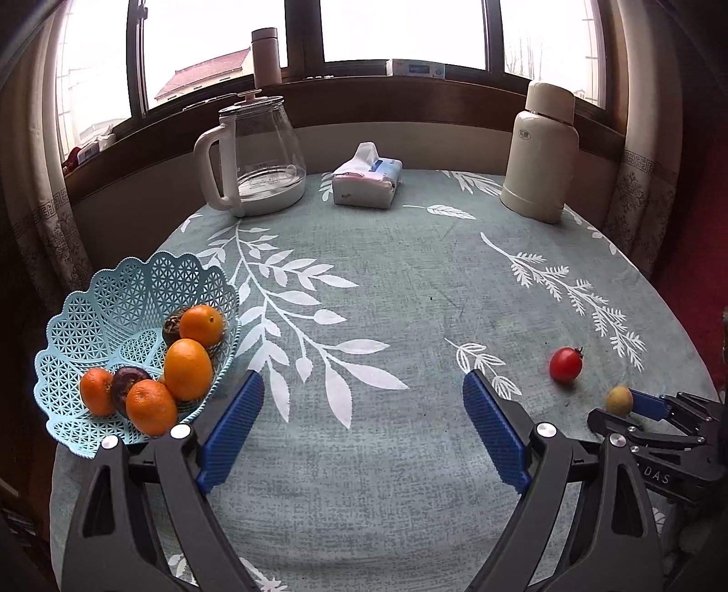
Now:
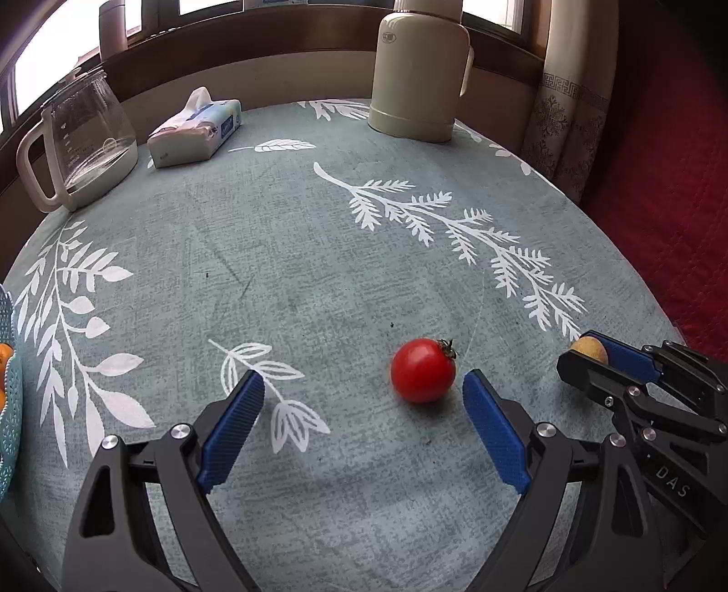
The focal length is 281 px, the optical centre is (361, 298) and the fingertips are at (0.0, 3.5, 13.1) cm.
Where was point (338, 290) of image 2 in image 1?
[516, 320]
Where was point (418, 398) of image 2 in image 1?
[565, 377]
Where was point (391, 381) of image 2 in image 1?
[549, 370]
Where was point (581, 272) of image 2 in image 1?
[644, 326]
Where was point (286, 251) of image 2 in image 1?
[481, 293]
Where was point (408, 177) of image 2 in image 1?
[541, 253]
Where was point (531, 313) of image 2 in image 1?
[614, 347]
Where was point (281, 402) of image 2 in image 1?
[496, 376]
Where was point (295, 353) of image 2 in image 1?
[500, 351]
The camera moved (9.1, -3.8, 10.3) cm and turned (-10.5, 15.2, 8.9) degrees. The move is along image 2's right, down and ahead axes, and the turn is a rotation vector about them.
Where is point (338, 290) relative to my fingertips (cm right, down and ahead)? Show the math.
Match in image 1: (516, 320)
Lens distortion: too large to triangulate
Depth ~ 16.0 cm
Right of the camera = (x - centre x) * depth / focal length = (338 - 361) * 16.0 / 281 = -1.3 cm
Down from the camera = (y - centre y) * depth / focal length = (290 - 298) * 16.0 / 281 = -0.5 cm
Offset = (right, down, depth) - fingertips = (-1.3, -0.5, 16.0) - (0.0, 3.5, 13.1) = (-1.3, -4.0, 2.9) cm
Between the fingers? no
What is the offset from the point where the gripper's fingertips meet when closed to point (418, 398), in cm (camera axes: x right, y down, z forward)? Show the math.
Match in image 1: (565, 377)
Lens distortion: too large to triangulate
Depth ~ 11.4 cm
Right of the camera ~ 2.5 cm
Down from the camera ~ 4.3 cm
Offset = (right, down, depth) - fingertips = (2.5, 4.3, 11.4) - (0.0, 3.5, 13.1) = (2.5, 0.8, -1.7) cm
Between the fingers? maybe
